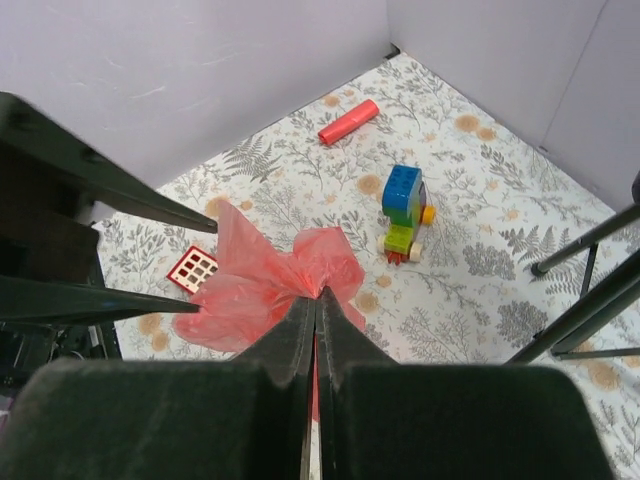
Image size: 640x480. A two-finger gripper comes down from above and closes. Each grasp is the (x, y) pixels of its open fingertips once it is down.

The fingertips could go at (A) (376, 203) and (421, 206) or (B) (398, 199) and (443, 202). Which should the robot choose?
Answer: A

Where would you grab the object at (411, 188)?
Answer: [[375, 202], [422, 206]]

